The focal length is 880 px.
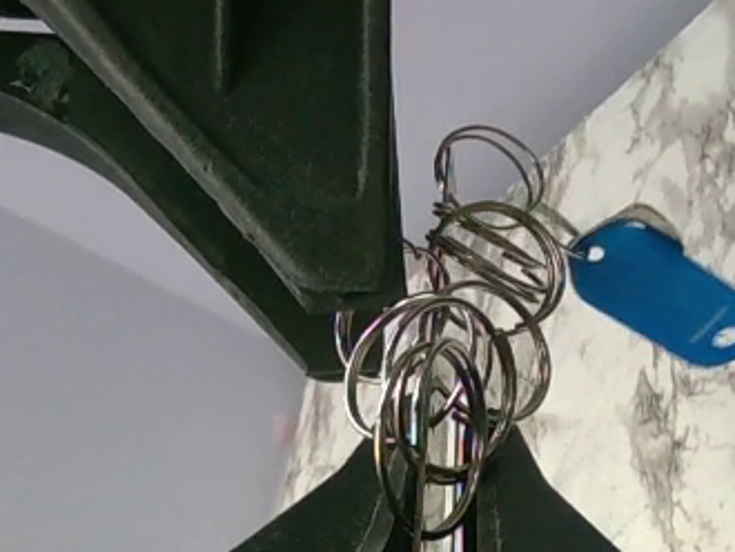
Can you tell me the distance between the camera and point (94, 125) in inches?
6.99

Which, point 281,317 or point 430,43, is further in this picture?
point 430,43

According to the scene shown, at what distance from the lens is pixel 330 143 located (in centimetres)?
12.7

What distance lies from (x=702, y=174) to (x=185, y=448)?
587 mm

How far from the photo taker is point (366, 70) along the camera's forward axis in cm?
13.0

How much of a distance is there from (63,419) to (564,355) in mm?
500

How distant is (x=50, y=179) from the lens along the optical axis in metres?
0.913

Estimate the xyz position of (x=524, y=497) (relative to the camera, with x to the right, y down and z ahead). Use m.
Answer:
(0.018, 0.026, 0.098)

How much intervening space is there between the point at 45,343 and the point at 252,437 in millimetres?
225

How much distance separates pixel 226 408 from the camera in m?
0.960

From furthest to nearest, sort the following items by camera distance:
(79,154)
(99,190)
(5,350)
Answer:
1. (99,190)
2. (5,350)
3. (79,154)

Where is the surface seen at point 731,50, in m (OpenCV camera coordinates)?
(0.253, -0.158, 0.584)

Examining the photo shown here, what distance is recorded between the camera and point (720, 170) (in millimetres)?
529

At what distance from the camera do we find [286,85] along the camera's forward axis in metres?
0.130

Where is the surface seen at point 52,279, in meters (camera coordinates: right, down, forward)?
(-0.312, 0.005, 0.929)

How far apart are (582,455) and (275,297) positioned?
0.393m

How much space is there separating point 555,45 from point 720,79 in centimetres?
17.9

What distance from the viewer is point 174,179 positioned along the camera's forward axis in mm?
172

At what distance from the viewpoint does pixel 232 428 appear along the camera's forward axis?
3.113ft

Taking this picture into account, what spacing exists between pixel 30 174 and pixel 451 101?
0.426 metres

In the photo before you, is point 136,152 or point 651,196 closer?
point 136,152

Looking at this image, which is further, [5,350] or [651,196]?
[5,350]

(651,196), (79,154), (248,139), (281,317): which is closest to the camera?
(248,139)
